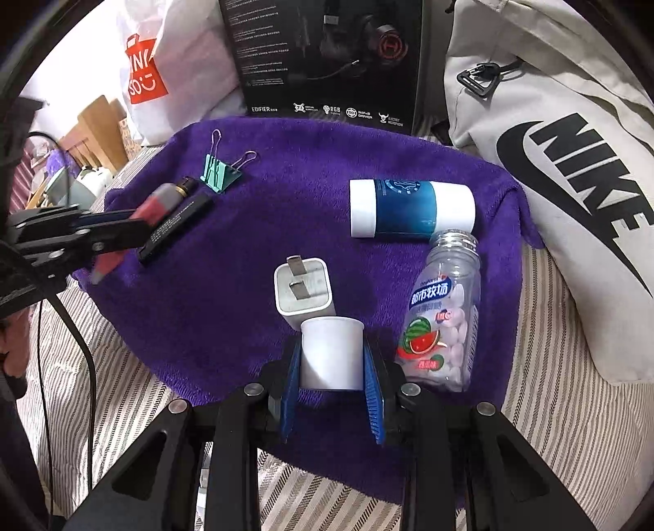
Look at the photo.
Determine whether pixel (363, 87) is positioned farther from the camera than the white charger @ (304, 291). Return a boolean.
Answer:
true
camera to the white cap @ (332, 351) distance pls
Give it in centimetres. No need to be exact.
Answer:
approximately 10 centimetres
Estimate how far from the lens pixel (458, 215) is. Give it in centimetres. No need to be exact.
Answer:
approximately 13 centimetres
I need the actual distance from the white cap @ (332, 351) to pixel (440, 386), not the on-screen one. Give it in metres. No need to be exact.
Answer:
approximately 0.05 metres
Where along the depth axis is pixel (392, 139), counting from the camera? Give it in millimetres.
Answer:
approximately 165 millimetres
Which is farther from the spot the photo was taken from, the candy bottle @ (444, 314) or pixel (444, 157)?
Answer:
pixel (444, 157)
